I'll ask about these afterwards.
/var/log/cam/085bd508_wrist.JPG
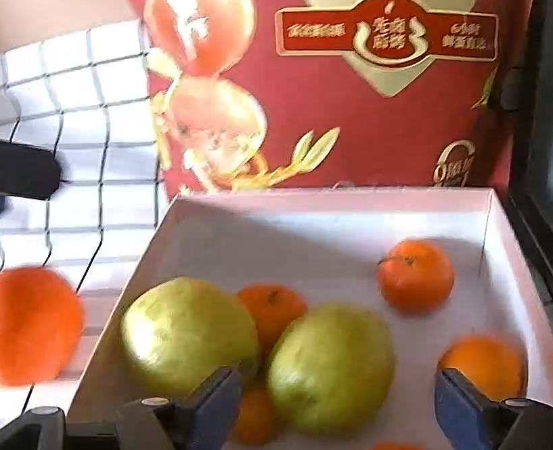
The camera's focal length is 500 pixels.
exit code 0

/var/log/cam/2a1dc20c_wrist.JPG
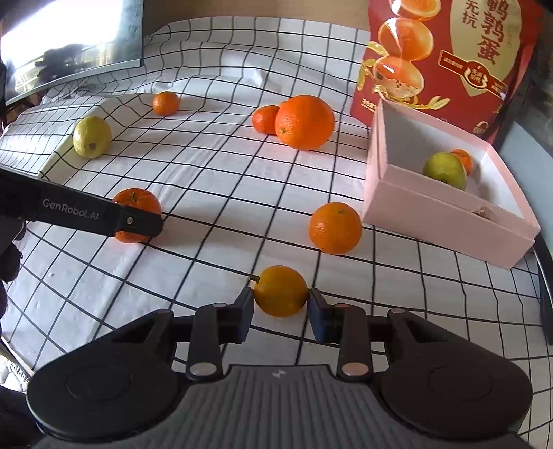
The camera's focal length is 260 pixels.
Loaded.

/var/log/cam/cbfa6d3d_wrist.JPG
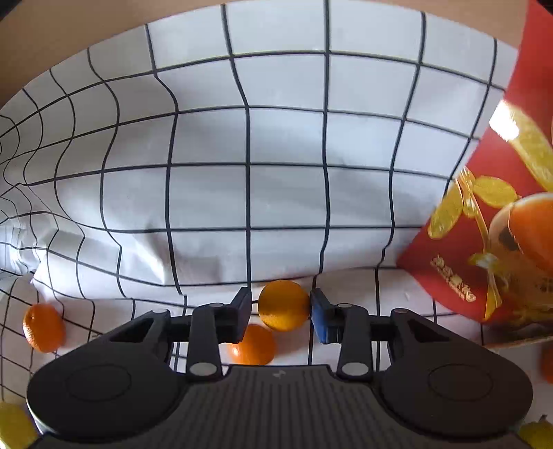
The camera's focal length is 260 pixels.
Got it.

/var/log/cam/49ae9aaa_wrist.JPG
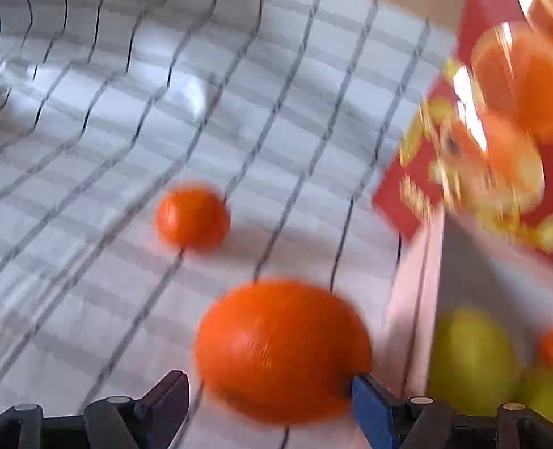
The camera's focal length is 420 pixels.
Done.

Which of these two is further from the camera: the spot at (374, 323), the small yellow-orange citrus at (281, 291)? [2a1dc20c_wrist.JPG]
The small yellow-orange citrus at (281, 291)
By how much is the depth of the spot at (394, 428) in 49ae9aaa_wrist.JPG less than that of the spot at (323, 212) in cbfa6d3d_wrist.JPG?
6.7 cm
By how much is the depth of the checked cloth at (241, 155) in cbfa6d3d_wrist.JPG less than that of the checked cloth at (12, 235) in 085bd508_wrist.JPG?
24.3 cm
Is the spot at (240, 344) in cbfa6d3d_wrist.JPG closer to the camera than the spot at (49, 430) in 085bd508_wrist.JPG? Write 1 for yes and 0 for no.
0
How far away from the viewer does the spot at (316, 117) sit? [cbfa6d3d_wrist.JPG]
About 14.2 cm
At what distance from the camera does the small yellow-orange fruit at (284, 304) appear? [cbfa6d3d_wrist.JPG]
About 13.8 cm
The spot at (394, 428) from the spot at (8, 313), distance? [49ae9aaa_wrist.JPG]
About 20.8 cm
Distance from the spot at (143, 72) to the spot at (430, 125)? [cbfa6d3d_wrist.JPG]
About 18.0 cm
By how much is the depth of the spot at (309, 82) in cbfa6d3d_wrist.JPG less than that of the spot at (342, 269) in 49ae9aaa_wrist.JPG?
17.8 cm
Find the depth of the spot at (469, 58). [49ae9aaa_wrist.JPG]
About 26.8 cm
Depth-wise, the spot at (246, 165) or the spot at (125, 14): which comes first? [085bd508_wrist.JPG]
The spot at (246, 165)
